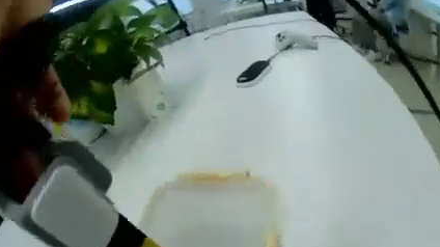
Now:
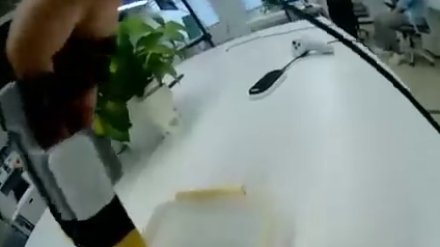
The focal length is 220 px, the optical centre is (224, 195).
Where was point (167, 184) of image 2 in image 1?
[158, 168]
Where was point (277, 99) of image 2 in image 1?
[265, 89]
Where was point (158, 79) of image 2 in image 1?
[146, 62]
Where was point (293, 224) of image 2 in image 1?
[297, 204]
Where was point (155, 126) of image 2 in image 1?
[141, 109]
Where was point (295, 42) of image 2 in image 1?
[280, 34]
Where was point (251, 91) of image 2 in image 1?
[239, 80]
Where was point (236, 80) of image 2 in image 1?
[221, 68]
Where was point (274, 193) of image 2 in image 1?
[275, 176]
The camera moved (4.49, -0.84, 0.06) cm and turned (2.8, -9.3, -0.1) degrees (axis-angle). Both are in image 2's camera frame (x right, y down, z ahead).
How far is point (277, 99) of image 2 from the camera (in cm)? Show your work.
In image 1: (265, 89)
Lens distortion: too large to triangulate
Depth ≈ 38.5 cm
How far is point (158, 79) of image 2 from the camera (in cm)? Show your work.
In image 1: (146, 62)
Lens distortion: too large to triangulate
Depth ≈ 40.8 cm
